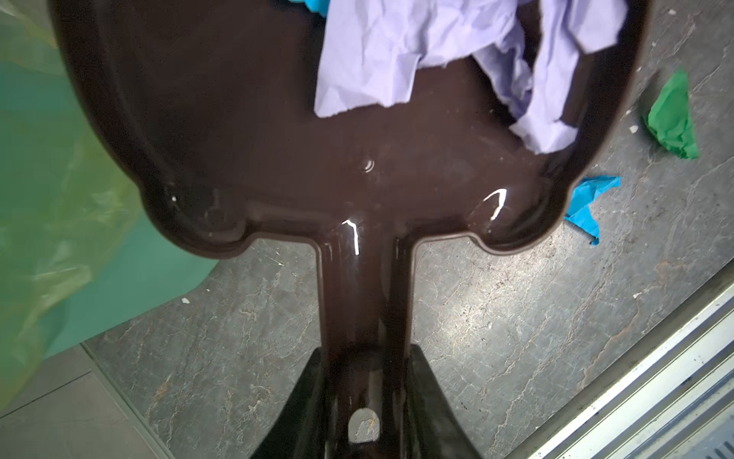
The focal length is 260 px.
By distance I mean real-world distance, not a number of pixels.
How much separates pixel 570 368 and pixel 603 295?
3.13 inches

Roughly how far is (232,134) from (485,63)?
81 mm

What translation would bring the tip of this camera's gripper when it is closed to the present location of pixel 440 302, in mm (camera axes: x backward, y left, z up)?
(-193, -83, -38)

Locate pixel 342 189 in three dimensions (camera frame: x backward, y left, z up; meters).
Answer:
(-0.082, 0.008, 0.009)

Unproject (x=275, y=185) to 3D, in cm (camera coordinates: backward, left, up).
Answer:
(-8.3, 2.9, 1.0)

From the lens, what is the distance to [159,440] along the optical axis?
0.334 meters

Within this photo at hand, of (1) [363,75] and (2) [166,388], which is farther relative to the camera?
(2) [166,388]

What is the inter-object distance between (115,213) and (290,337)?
0.226 m

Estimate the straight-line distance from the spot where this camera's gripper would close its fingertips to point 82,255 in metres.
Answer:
0.148

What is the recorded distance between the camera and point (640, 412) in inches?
10.46

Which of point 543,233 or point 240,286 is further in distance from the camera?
point 240,286

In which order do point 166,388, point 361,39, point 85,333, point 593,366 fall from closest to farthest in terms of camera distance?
point 361,39 < point 85,333 < point 593,366 < point 166,388

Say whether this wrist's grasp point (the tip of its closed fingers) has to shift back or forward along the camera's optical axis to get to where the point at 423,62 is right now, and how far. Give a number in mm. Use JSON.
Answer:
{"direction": "back", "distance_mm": 19}

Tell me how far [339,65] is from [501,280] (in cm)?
27.8

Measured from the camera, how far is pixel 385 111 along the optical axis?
3.20 inches

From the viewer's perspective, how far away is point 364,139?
82 millimetres

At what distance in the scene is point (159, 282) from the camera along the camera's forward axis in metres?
0.219

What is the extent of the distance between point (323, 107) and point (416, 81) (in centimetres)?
3.0

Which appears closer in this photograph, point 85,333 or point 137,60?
point 137,60

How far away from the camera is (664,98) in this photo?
9.69 inches

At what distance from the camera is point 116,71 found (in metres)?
0.076

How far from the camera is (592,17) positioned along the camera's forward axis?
72mm

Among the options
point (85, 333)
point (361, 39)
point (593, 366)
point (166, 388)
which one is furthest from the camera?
point (166, 388)

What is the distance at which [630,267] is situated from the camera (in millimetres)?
264

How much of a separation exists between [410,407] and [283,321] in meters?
0.282

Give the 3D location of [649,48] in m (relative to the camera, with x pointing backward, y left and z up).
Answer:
(-0.257, -0.285, 0.159)

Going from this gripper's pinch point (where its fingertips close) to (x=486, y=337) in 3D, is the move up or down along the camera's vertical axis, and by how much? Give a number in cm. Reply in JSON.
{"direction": "down", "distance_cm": 7.2}
